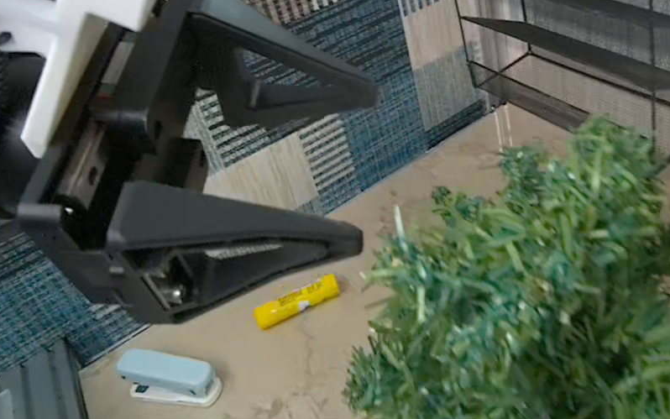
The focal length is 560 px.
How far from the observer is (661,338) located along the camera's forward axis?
18.1cm

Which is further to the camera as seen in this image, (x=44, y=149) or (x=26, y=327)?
(x=26, y=327)

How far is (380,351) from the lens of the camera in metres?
0.241

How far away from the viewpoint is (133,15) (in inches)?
6.26

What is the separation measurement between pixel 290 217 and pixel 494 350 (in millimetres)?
80

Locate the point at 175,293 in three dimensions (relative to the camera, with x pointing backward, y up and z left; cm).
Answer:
(-22.3, -2.7, 5.5)

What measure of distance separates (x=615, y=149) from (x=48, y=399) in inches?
28.24

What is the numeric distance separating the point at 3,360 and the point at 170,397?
253 millimetres

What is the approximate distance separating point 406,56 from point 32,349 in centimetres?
61.5

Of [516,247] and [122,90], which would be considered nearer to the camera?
[516,247]

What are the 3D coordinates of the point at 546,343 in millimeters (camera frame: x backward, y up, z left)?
(-178, -40, -69)

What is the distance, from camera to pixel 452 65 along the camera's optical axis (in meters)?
0.928

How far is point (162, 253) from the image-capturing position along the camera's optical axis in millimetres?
199

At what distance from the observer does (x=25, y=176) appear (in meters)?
0.216

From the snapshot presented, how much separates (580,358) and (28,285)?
721 millimetres

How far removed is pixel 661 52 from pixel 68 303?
797mm

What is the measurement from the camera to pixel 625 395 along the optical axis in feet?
0.569

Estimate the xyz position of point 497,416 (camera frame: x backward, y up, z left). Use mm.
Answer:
(-192, -64, -56)

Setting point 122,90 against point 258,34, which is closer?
point 122,90

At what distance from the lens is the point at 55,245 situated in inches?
7.93

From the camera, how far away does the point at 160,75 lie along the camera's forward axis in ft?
0.697

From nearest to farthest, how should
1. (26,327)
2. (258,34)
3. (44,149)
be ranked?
(44,149) → (258,34) → (26,327)

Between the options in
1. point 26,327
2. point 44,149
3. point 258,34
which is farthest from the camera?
point 26,327
